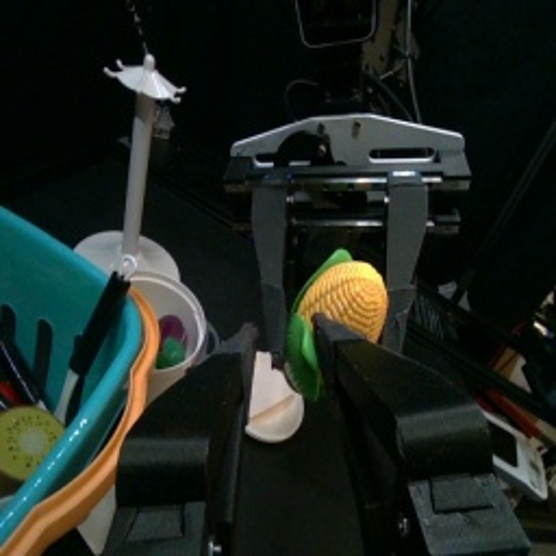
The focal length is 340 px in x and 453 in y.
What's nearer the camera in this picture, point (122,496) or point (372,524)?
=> point (122,496)
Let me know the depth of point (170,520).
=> The camera is 68 mm from point (170,520).
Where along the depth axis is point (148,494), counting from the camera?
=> Estimated at 68 mm.
